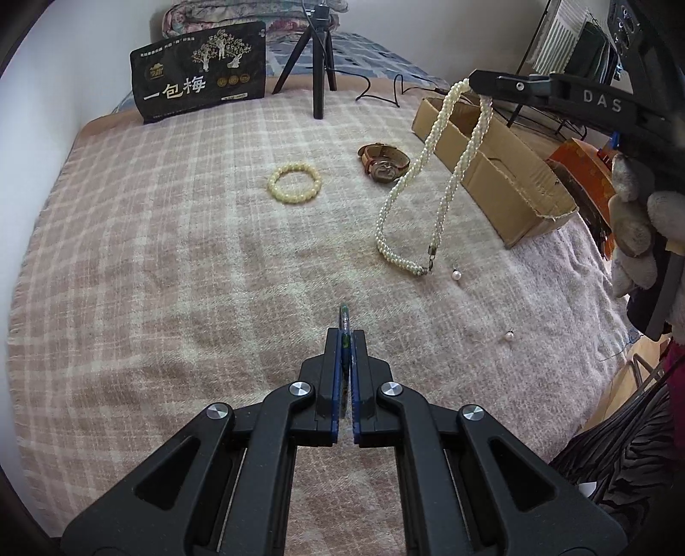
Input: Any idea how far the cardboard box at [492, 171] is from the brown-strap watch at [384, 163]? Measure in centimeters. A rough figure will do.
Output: 13 centimeters
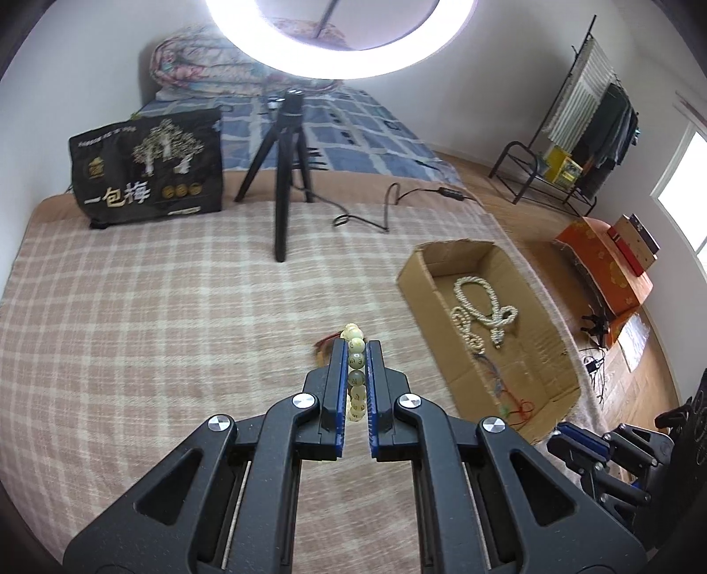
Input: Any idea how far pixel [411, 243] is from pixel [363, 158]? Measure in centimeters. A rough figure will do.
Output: 31 centimeters
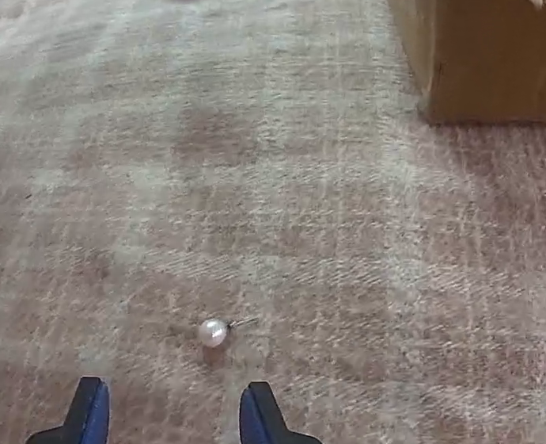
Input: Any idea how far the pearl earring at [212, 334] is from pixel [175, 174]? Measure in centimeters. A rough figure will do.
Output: 7 centimeters
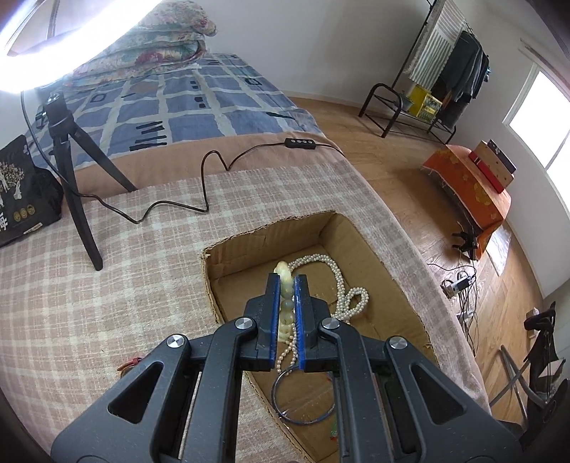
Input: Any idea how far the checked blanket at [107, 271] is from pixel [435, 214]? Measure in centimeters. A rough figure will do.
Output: 143 centimeters
